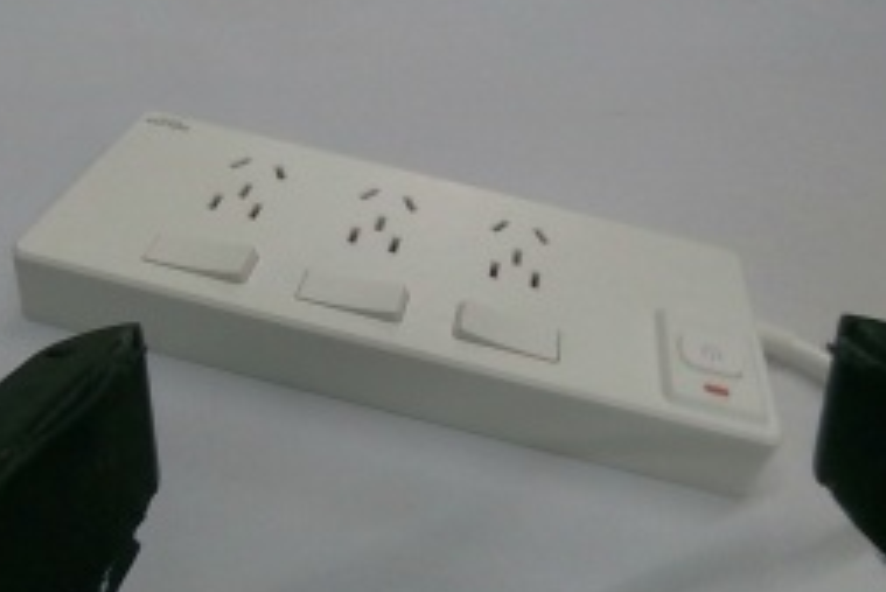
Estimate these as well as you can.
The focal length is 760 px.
How long is the power strip at x=418, y=281, measured along its longest visible side, in centimeters? Tell me briefly. -> It comes to about 20.9 centimeters.
